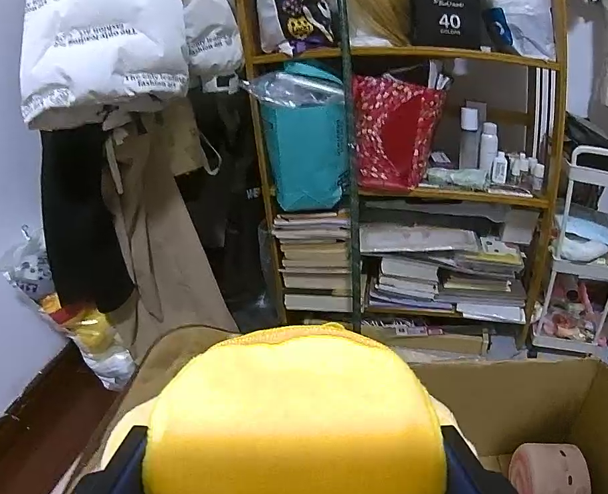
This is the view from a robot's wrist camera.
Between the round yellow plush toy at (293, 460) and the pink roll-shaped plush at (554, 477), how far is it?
Approximately 0.251 metres
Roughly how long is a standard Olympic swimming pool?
50 metres.
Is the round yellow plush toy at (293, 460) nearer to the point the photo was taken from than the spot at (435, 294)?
Yes
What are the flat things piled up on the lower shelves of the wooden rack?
They are stacks of books and papers.
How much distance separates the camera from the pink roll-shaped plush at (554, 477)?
Approximately 0.220 metres
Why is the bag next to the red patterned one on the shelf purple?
It's actually teal, not purple.
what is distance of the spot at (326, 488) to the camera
Approximately 0.082 metres
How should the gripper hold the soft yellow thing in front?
Gently, squeezing evenly from both sides.
